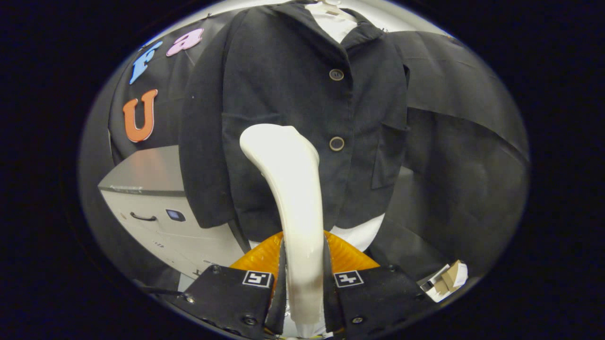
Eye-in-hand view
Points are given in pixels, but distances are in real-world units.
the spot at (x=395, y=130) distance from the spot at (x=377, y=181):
4.8 inches
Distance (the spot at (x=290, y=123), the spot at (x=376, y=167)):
7.1 inches
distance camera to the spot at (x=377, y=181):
11.1 inches
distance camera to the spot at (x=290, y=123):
7.7 inches
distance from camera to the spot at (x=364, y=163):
10.2 inches
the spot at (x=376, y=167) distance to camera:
10.5 inches
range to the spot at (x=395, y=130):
9.5 inches
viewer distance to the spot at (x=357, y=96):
8.1 inches
